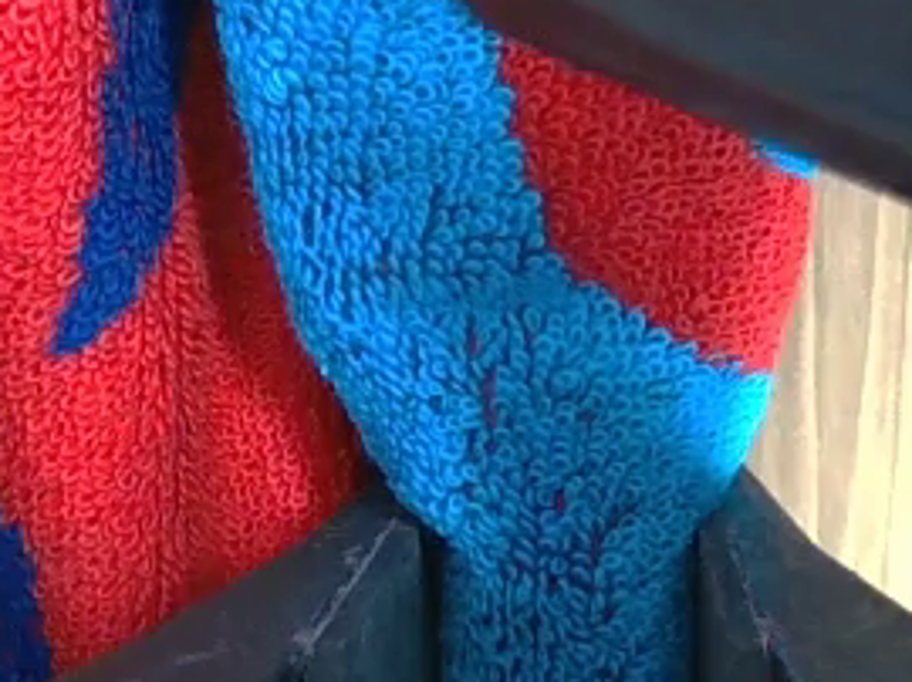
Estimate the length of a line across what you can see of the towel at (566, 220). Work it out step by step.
True size ≈ 4.5 cm
Edges: (273, 241), (805, 204)
Size in pixels = √((805 − 273)² + (241 − 204)²) = 533 px
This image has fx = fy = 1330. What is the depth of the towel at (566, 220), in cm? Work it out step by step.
Distance from the camera = focal length × true size ÷ size in pixels = 1330 × 4.5 ÷ 533 = 11.2 cm
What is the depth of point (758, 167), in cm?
10.8
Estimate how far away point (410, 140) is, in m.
0.10
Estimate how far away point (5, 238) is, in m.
0.11
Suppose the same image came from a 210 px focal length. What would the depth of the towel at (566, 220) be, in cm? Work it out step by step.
Distance from the camera = focal length × true size ÷ size in pixels = 210 × 4.5 ÷ 533 = 1.8 cm
